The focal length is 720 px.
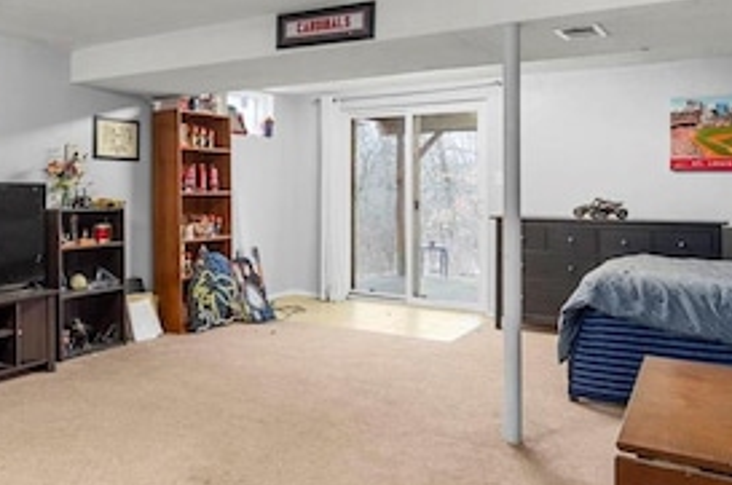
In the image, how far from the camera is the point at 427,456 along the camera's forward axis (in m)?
3.52

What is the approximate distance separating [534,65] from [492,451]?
401 centimetres

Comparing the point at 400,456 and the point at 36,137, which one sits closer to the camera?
the point at 400,456

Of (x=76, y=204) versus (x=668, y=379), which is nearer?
(x=668, y=379)

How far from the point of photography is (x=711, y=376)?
2.31 metres

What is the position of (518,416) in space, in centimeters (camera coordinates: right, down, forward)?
(68, 82, 379)

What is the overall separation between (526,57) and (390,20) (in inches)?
64.5

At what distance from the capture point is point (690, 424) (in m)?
1.84

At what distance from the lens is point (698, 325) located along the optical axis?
434 centimetres

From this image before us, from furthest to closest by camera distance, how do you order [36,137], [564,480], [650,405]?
[36,137] → [564,480] → [650,405]

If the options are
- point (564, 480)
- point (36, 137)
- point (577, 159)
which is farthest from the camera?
point (577, 159)

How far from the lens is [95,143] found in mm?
5385

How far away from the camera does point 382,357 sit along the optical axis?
543 cm

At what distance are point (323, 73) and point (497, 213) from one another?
2.65 metres

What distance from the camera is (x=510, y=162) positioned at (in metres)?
3.92

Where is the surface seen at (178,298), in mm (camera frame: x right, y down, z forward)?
(-1619, 467, 5905)

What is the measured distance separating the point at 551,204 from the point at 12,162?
15.8 feet

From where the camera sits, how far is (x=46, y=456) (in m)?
3.15

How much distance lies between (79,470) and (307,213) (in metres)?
5.36

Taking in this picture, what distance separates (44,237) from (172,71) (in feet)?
4.90

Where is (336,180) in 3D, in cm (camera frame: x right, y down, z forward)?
(-40, -72, 812)

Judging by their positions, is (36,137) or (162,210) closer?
(36,137)

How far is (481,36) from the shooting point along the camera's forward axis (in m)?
4.07
